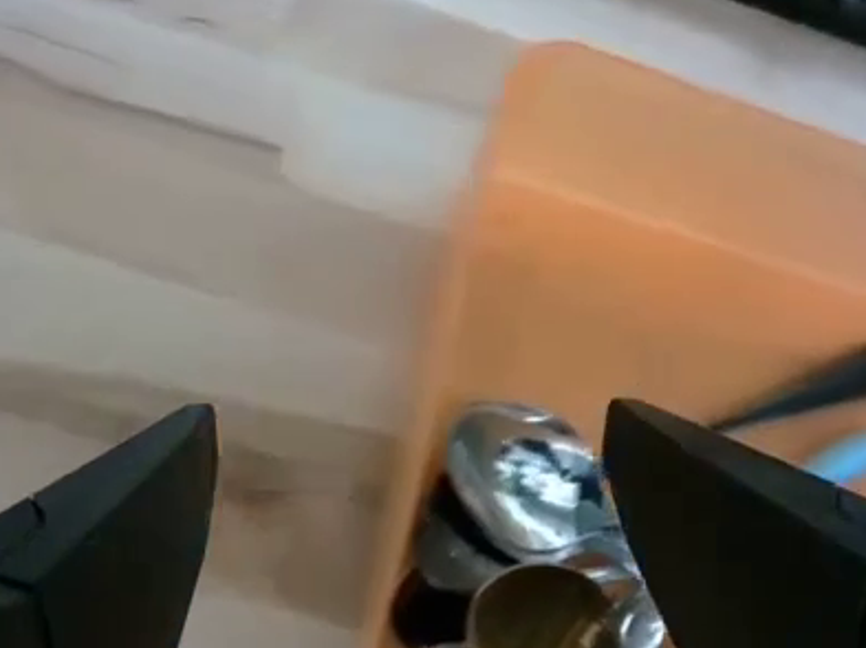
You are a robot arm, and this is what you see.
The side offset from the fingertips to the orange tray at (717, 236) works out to 12.3 centimeters right.
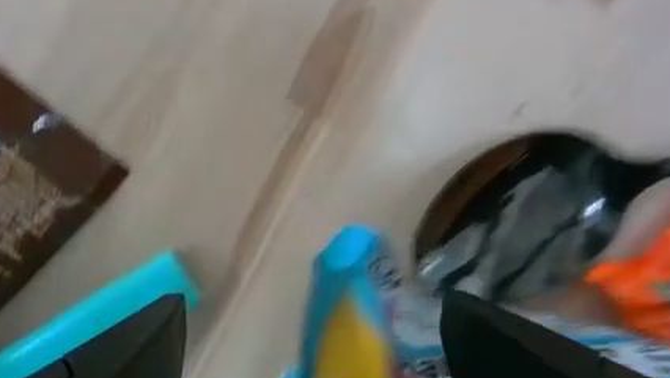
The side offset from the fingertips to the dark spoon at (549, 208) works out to 6.2 centimeters right.
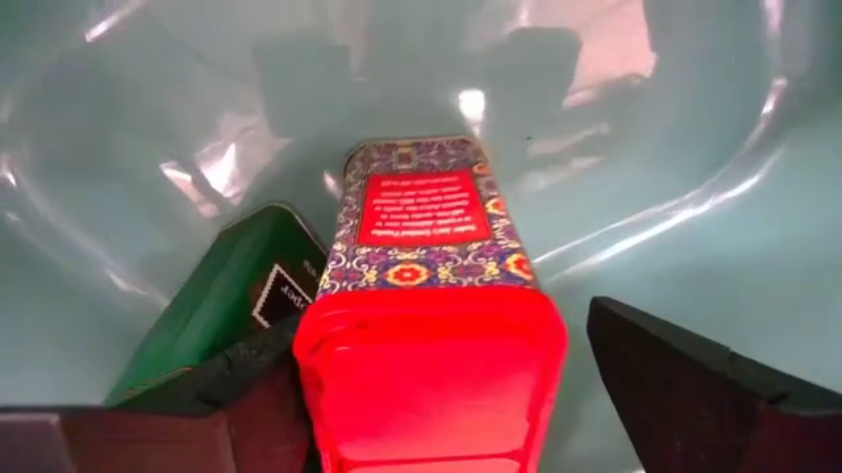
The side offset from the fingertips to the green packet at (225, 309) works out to 5.6 centimeters left.
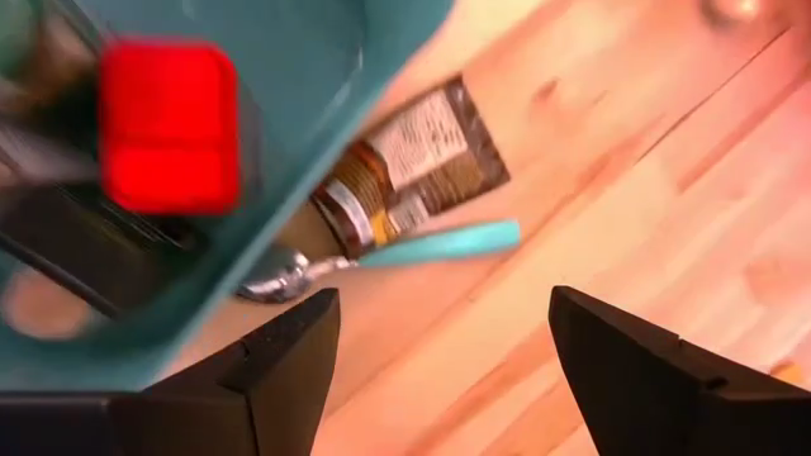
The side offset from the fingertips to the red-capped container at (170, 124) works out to 10.2 centimeters left.
